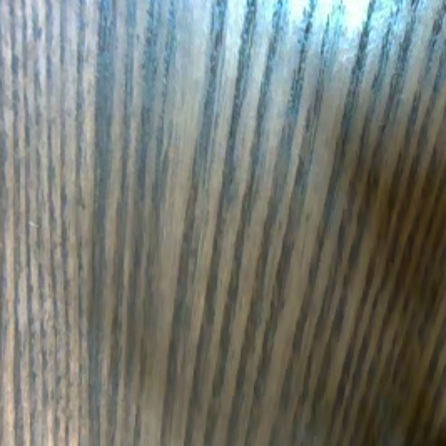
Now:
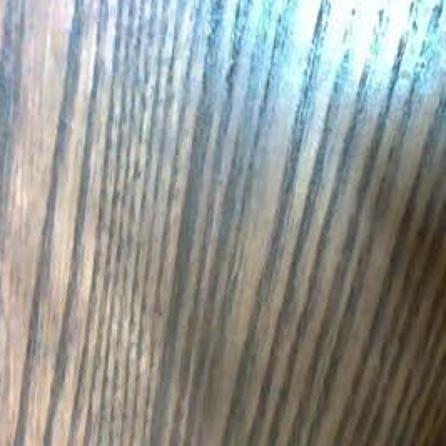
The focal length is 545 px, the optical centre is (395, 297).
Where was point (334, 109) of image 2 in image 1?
out of view
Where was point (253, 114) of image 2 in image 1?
out of view
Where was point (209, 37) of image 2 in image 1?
out of view
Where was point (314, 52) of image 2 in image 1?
out of view
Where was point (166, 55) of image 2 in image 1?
out of view
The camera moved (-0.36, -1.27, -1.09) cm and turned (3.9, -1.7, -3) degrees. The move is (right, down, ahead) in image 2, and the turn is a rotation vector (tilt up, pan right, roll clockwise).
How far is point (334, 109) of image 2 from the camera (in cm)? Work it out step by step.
In image 1: out of view, so can't triangulate
Depth: about 8.1 cm
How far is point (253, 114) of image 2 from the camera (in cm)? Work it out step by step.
In image 1: out of view, so can't triangulate
Depth: about 8.3 cm
